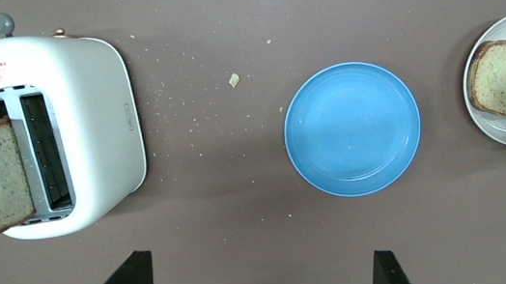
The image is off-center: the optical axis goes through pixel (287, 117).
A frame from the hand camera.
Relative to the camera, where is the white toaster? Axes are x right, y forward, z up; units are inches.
(-9.3, 15.4, 1.2)
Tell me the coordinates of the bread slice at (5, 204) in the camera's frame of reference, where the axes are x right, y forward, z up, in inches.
(-11.2, 14.7, -3.4)
